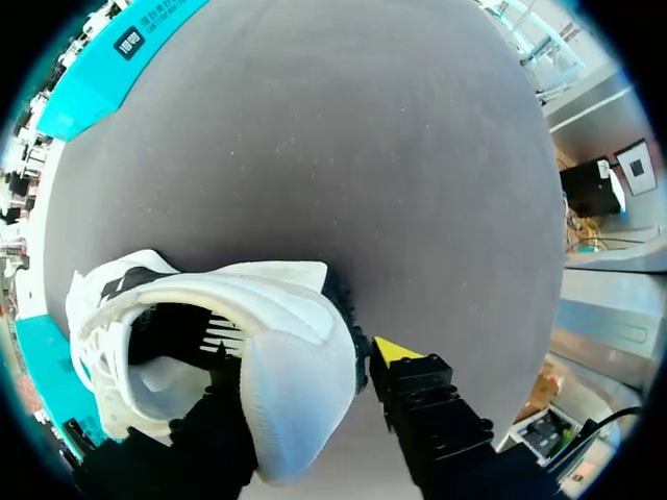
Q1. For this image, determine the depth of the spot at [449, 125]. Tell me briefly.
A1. About 15.8 cm.

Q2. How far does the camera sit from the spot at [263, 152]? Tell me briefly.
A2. The spot at [263, 152] sits about 15.5 cm away.

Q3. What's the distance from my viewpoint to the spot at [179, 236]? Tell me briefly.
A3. 15.4 cm from the camera.

